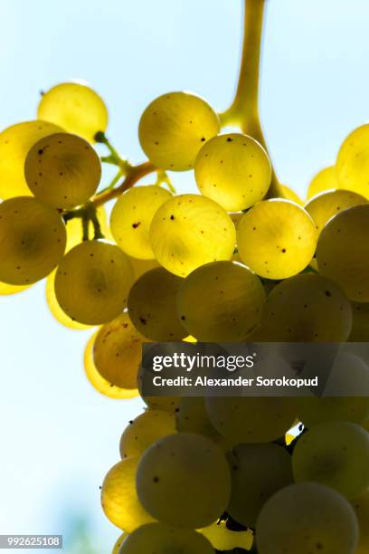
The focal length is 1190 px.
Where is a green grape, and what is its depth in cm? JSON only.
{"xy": [307, 522], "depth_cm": 17.8}
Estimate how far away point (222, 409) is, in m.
0.201
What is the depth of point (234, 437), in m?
0.202
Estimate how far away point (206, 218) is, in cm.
22.2
